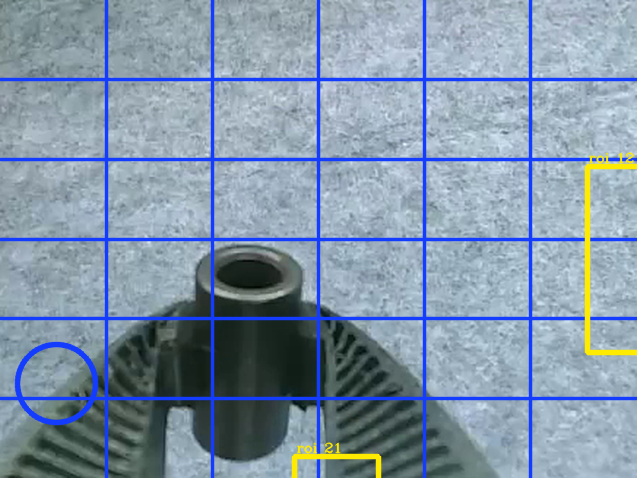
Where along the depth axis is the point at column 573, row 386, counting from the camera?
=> 18 cm
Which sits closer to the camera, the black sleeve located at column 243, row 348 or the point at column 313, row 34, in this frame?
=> The black sleeve located at column 243, row 348
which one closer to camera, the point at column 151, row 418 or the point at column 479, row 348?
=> The point at column 151, row 418
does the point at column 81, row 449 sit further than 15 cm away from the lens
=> No
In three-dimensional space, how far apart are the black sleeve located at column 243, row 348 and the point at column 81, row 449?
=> 3 cm
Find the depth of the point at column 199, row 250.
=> 20 cm
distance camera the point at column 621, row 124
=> 22 cm
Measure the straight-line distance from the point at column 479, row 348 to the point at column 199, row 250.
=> 9 cm
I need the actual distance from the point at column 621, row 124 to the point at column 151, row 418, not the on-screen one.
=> 18 cm
